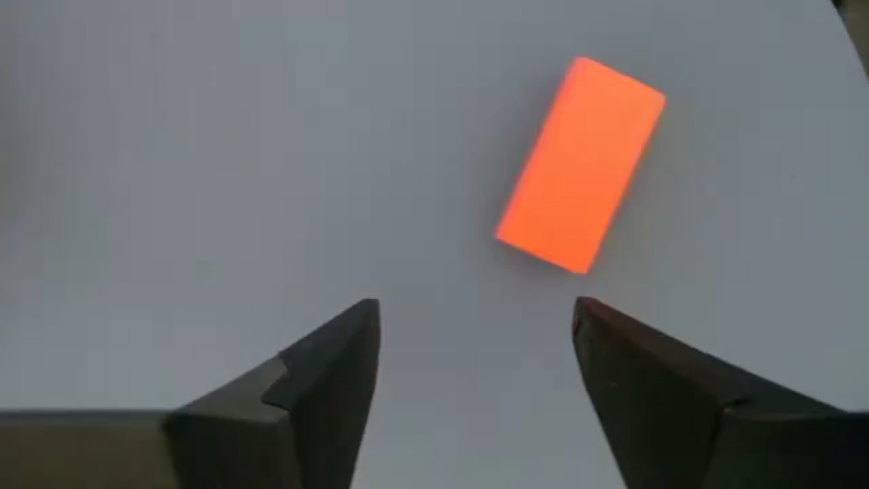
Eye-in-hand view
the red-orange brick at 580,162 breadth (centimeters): 3.3
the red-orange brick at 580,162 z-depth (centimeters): 14.0
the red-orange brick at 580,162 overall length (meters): 0.063
